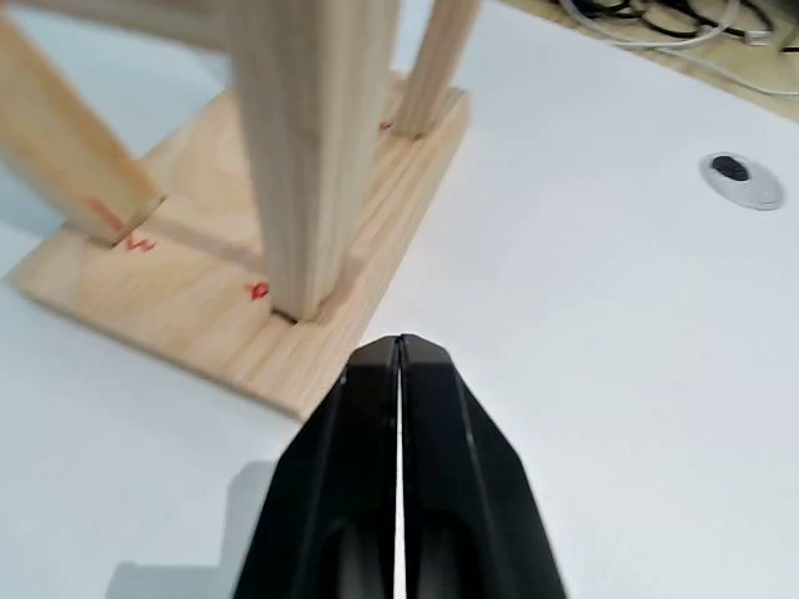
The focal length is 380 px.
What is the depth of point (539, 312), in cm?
19.5
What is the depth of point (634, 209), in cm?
24.0
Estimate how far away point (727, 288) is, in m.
0.213
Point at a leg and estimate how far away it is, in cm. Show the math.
Position in the image: (56, 144)
Opposite edges: (14, 168), (84, 106)
Apparent span = √((84 - 14)² + (168 - 106)²) = 94 px
Actual span ≈ 3.0 cm
Distance = focal length × actual span / apparent span = 380 × 3.0 / 94 = 12.1 cm
